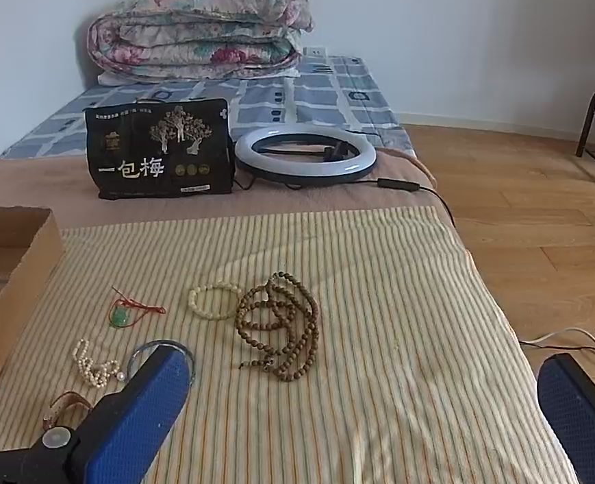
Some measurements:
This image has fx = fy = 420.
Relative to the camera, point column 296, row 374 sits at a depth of 38 centimeters.
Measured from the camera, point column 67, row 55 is 113 centimeters away.
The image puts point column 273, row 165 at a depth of 66 centimeters.
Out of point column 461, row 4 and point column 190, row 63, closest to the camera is point column 190, row 63.
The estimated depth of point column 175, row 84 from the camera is 125 centimeters.
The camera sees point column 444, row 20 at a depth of 158 centimeters.
